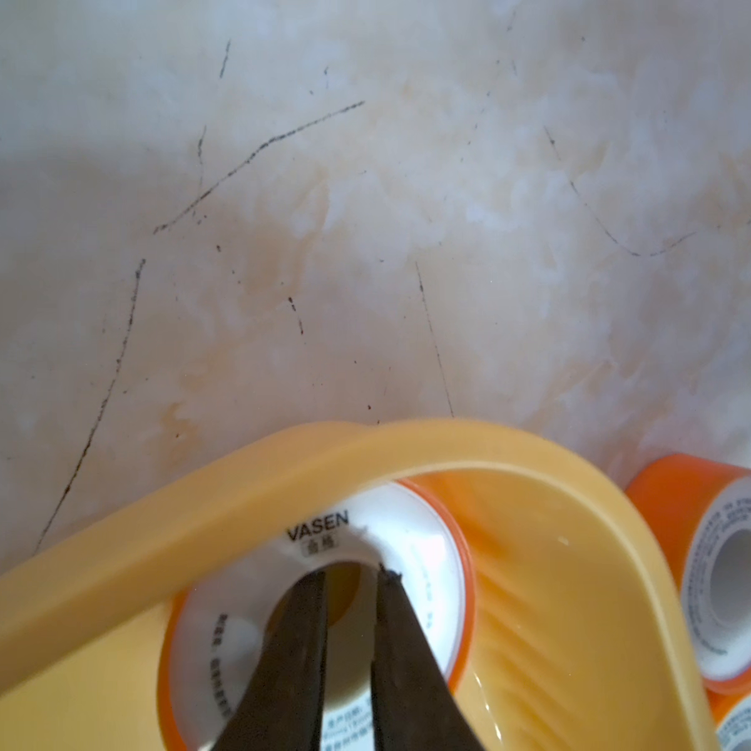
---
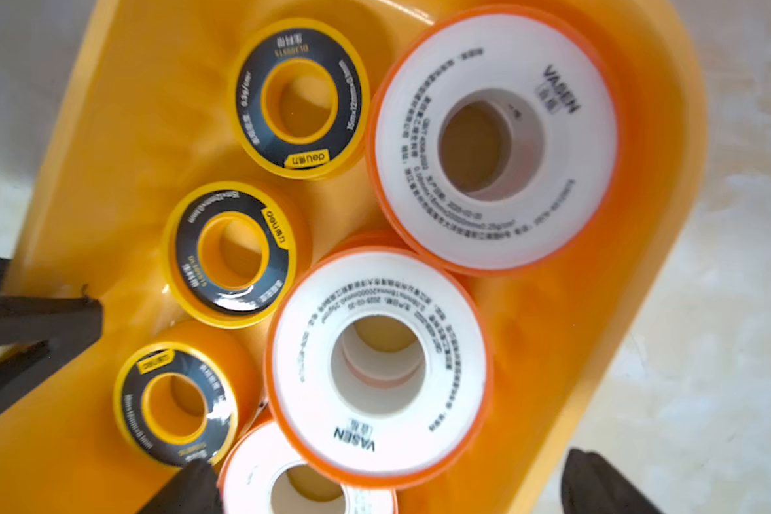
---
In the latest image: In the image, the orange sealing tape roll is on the left.
